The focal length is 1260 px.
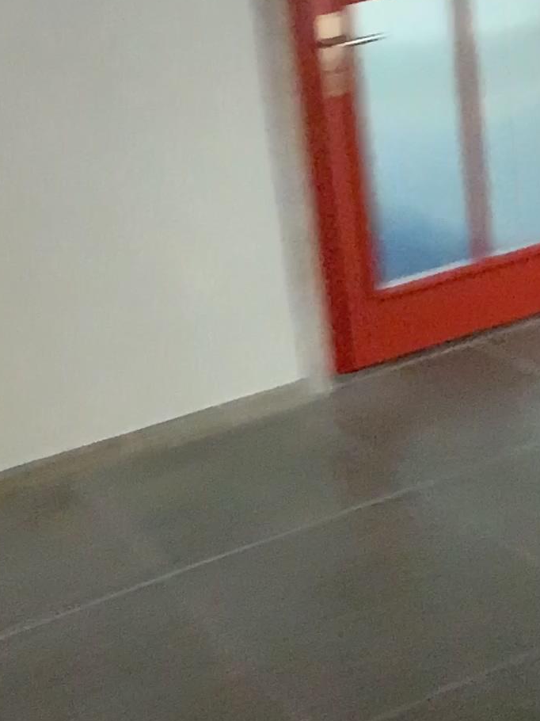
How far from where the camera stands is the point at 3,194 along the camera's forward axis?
125 inches

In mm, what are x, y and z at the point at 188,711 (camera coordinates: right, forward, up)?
(-156, 2408, -659)

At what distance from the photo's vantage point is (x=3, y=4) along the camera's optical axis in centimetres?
303

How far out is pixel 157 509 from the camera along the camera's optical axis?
10.5 feet

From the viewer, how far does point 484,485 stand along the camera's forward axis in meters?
3.11

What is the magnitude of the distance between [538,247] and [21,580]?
2.13m

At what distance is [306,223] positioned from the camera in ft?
11.9

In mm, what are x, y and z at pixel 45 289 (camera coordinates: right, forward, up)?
(-593, 3288, 188)

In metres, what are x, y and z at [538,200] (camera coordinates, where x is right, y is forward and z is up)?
(0.91, 4.32, 0.54)

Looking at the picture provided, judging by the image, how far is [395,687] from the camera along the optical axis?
2.41 m

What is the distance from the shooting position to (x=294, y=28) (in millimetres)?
3393

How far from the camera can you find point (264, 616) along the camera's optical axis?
2.68 metres

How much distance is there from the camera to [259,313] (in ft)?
11.9

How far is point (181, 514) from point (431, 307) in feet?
4.06

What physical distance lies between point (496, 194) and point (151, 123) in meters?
1.45
